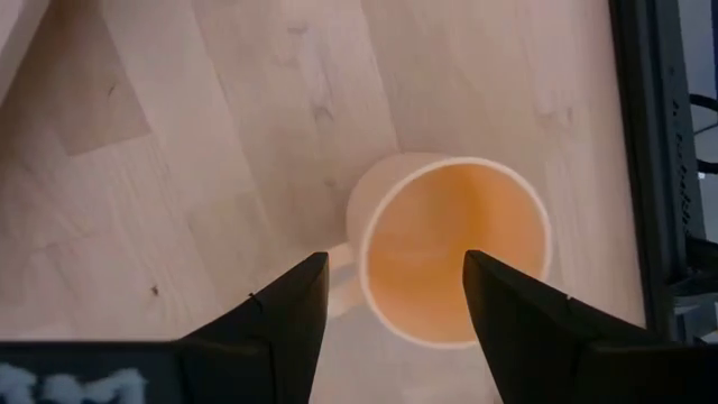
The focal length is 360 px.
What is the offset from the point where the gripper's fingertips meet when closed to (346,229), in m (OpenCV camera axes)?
(-0.020, -0.002, 0.126)

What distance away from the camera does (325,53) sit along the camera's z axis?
0.21 meters

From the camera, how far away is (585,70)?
23.8 cm

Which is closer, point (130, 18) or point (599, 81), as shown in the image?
point (130, 18)

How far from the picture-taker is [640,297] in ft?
0.92

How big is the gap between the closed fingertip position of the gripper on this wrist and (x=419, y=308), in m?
0.07

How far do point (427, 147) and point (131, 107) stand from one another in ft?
0.58

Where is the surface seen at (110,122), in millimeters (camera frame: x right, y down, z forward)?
(-142, -46, 205)

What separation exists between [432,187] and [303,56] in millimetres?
113

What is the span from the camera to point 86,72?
199mm

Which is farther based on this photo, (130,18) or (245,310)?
(130,18)

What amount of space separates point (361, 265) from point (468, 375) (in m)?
0.18

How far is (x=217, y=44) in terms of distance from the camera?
8.09 inches

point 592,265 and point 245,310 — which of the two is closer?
point 245,310

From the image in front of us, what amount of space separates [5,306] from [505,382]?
27.9 centimetres

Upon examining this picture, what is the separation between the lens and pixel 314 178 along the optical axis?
0.23m

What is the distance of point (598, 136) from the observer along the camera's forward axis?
24.9 centimetres

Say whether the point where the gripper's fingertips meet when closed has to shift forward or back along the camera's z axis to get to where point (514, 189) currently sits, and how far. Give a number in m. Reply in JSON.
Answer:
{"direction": "forward", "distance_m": 0.045}

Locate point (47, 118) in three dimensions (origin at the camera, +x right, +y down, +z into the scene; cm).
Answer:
(-17.4, -4.8, 20.0)

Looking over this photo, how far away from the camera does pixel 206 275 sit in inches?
9.01

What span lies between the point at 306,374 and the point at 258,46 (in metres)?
0.19

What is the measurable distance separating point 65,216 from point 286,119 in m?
0.14

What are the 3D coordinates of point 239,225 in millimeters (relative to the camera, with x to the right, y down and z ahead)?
(-75, 13, 226)

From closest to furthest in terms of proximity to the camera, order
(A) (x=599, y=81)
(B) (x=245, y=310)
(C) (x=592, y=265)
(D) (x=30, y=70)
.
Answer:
(B) (x=245, y=310) < (D) (x=30, y=70) < (A) (x=599, y=81) < (C) (x=592, y=265)

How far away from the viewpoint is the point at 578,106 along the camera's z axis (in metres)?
0.24

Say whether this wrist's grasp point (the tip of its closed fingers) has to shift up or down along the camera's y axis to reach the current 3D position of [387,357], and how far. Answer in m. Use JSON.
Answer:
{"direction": "down", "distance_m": 0.090}

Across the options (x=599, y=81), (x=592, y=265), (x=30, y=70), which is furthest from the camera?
(x=592, y=265)
